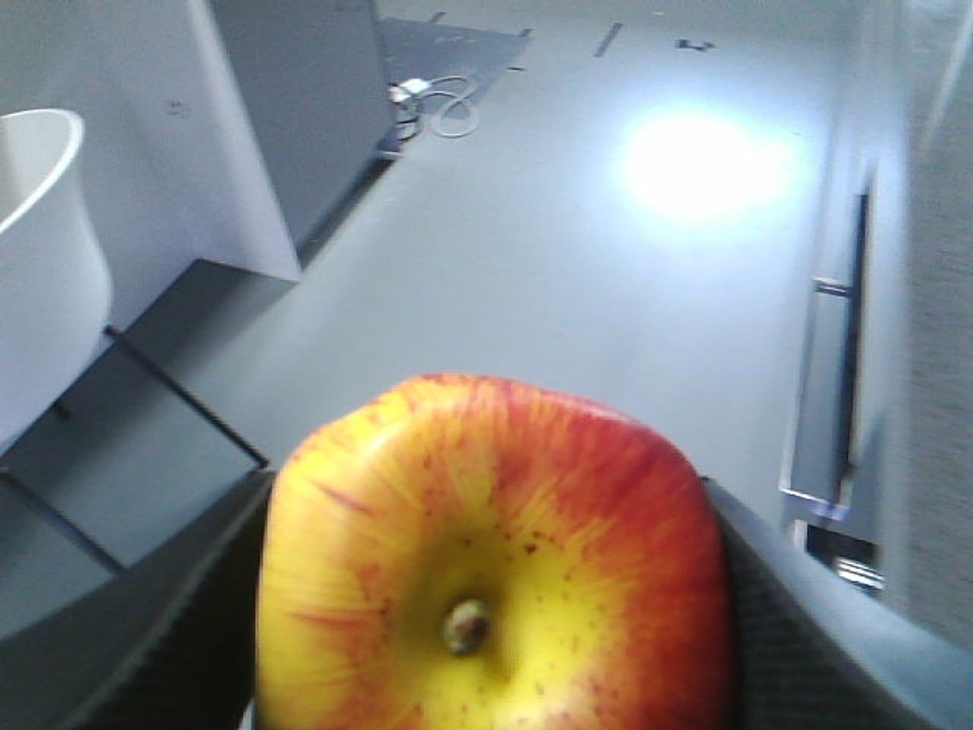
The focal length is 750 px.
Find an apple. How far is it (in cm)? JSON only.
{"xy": [494, 551], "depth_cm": 10.0}
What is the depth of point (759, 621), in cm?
9.1
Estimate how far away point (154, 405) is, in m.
1.616
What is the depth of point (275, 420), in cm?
156.6
